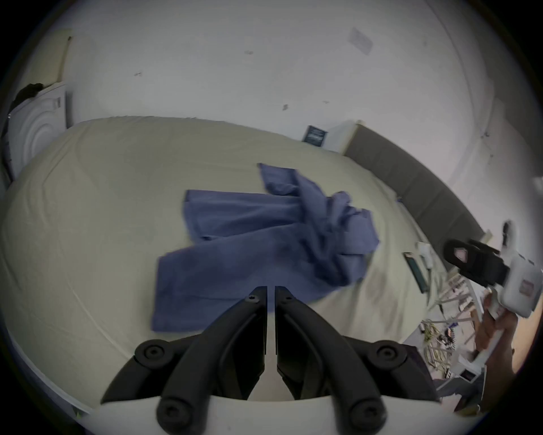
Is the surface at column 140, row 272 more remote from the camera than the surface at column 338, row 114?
No.

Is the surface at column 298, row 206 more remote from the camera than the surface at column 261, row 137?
No.

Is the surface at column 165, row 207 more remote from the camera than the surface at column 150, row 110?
No.

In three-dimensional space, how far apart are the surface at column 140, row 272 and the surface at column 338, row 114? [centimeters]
About 139.8 cm, straight-line.

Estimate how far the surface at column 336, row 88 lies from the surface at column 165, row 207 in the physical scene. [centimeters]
It's about 127.3 cm.

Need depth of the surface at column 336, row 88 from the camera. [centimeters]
Its depth is about 85.0 cm.

